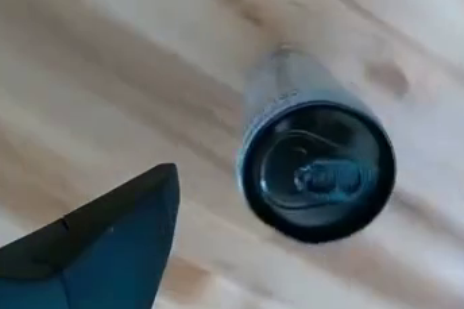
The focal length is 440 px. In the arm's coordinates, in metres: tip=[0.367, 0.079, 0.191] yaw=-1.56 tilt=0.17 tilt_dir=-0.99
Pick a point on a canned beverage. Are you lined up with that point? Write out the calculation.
Canned beverage: at (317, 172)
Where the gripper would land: (309, 132)
Gap right in the image: about 0.003 m
Gap up in the image: about -0.013 m
Image right, in the arm's axes = (cos(yaw), sin(yaw)) = (cos(-1.56), sin(-1.56)) = (0.011, -1.000)
Image up, in the arm's axes = (-sin(yaw), cos(yaw)) = (1.000, 0.011)
Move = gap right * image right + gap up * image up = 0.003 * (0.011, -1.000) + (-0.013) * (1.000, 0.011) = (-0.013, -0.003) m
Goal = tip + move = (0.367, 0.079) + (-0.013, -0.003) = (0.354, 0.076) m
Length of the move = sqrt((-0.013)^2 + (-0.003)^2) = 0.013 m
Lined up (within 0.02 m)? 0.013 < 0.02, so yes
